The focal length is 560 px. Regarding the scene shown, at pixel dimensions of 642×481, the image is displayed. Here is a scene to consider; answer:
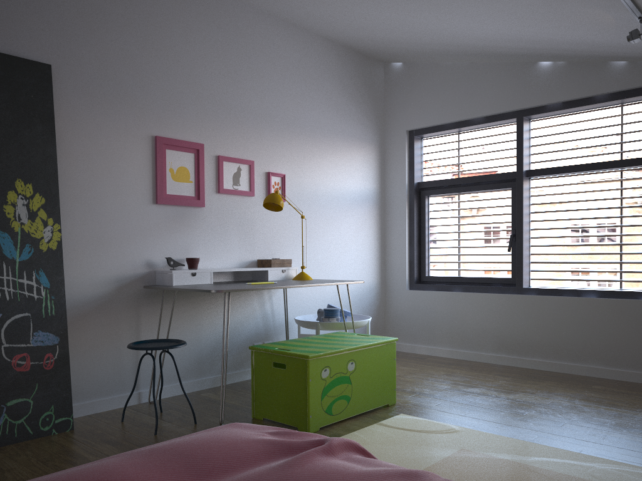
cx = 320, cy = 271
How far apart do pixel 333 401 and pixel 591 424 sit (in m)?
1.41

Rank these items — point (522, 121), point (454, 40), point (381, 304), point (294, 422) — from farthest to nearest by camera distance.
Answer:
point (381, 304)
point (522, 121)
point (454, 40)
point (294, 422)

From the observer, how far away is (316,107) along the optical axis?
4.74m

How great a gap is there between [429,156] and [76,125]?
3.24 meters

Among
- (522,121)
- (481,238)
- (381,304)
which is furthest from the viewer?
(381,304)

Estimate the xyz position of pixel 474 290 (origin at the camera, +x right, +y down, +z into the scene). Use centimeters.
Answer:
(136, 17, 492)

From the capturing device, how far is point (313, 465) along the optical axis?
1223 millimetres

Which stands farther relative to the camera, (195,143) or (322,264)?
(322,264)

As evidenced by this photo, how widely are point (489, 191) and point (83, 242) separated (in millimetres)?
3378

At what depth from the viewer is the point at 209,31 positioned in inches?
154

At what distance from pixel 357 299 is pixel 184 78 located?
2.46 metres

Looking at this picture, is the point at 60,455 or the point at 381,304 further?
the point at 381,304

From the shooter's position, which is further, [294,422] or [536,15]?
[536,15]

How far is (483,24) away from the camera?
369 cm

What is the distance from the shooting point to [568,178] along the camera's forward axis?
4.47 metres

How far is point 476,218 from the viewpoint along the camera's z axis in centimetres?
502

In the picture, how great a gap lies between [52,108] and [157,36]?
92 centimetres

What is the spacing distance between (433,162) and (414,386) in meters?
2.33

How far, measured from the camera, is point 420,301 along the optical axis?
17.2 feet

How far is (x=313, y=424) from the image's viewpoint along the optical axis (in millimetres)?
2915

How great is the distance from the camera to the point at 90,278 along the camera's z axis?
10.8 feet

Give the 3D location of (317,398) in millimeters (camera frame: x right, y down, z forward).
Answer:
(-18, 672, 2936)

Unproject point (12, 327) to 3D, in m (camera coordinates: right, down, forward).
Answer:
(-1.57, 0.29, 2.83)
